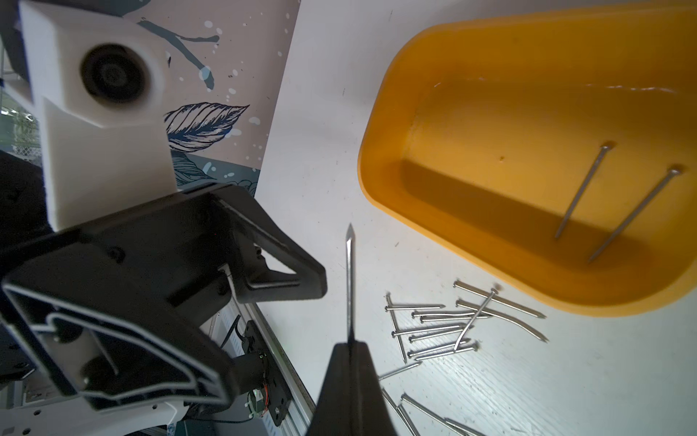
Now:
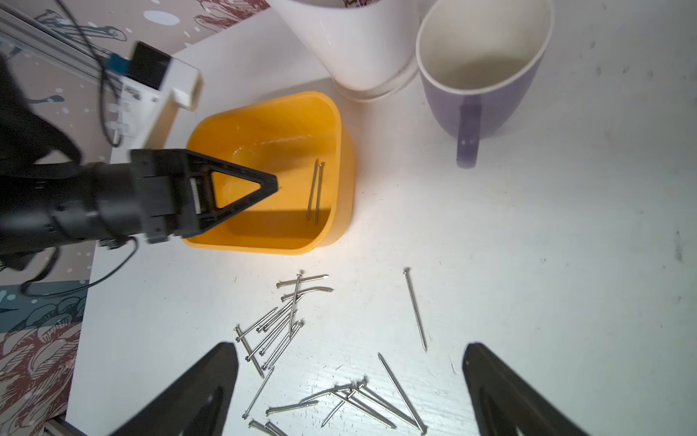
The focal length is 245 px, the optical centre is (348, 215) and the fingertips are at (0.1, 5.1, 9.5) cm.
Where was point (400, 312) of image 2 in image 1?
out of view
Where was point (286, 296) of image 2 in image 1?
[464, 304]
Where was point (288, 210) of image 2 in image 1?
[508, 197]
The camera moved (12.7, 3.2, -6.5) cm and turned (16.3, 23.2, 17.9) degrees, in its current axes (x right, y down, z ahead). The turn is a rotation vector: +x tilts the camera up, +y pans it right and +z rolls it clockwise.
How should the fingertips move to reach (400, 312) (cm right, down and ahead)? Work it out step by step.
In image 1: out of view, so can't triangulate
Depth ≈ 25.9 cm
Right of the camera ≈ 5.5 cm
Down from the camera ≈ 9.5 cm
Offset = (right, down, depth) - fingertips = (5.5, 9.5, 25.9) - (0.1, 5.1, 9.5) = (5.4, 4.4, 16.4) cm
Between the fingers? no
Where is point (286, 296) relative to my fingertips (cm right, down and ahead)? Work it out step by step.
In image 1: (464, 304)
Lens distortion: small
Without the rotation = (464, 304) rotated by (-16.3, -23.2, -17.9) degrees = (397, 348)
Parallax in x = 397 - 286 = 111 px
Pixels from centre = 397 - 348 = 49 px
Depth = (focal length × move right - pixels from centre × move ahead) / parallax = (245 × 12.7 - 49 × (-6.5)) / 111 = (3111.5 - (-318.5)) / 111 = 3430 / 111 = 30.9 cm
Right of the camera ≈ -7.8 cm
Down from the camera ≈ 9.5 cm
Offset = (right, down, depth) - fingertips = (-7.8, 9.5, 30.9) - (0.1, 5.1, 9.5) = (-7.9, 4.4, 21.4) cm
Between the fingers? no
